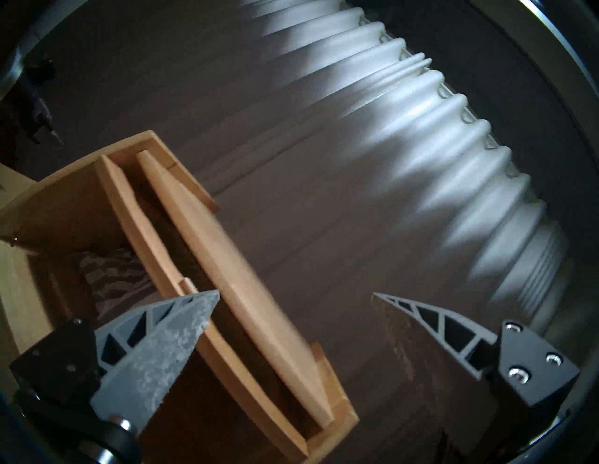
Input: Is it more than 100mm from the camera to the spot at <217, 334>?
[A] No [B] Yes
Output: [B]
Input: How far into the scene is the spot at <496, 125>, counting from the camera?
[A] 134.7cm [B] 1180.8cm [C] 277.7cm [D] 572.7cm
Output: [A]
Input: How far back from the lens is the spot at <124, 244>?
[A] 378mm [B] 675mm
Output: [A]
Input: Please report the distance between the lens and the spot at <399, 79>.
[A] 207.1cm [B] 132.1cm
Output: [B]
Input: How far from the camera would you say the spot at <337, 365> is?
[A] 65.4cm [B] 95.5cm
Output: [B]
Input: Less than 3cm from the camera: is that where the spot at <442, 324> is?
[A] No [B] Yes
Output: [A]
